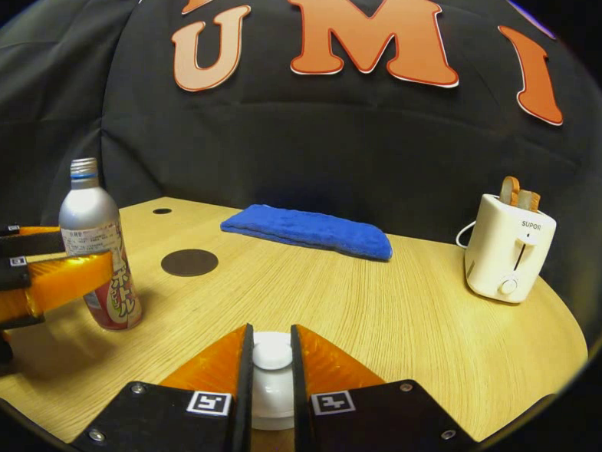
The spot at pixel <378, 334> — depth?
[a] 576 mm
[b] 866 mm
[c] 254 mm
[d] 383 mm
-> c
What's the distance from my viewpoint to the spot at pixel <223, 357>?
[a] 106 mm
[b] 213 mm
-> a
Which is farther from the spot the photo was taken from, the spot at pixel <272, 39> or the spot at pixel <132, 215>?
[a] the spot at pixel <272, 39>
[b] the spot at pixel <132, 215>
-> b
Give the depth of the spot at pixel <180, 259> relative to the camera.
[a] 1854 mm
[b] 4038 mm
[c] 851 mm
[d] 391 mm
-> d
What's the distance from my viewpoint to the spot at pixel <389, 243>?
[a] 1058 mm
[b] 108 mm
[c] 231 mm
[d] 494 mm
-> d
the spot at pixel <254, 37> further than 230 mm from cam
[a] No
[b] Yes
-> b
